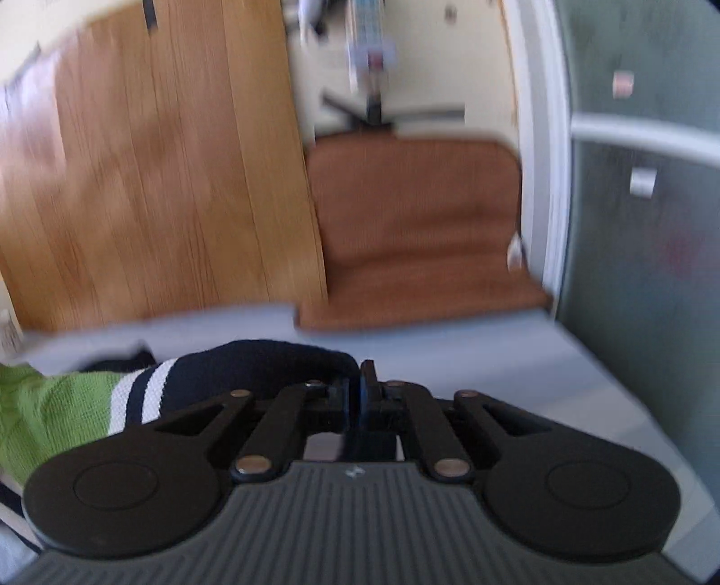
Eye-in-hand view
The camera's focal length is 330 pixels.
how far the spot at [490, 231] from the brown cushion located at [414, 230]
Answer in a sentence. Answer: The distance separating the spot at [490, 231] and the brown cushion located at [414, 230] is roughly 0.140 m.
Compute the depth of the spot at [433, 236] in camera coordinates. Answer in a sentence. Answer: From the lens, the spot at [433, 236] is about 0.539 m away.
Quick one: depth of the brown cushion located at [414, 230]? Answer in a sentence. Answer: From where the picture was taken, the brown cushion located at [414, 230] is about 0.532 m away.
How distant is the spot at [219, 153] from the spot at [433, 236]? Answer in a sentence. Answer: The 3D distance between the spot at [433, 236] and the spot at [219, 153] comes to 0.378 m.
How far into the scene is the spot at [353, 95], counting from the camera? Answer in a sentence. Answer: The camera sees the spot at [353, 95] at a depth of 0.459 m.
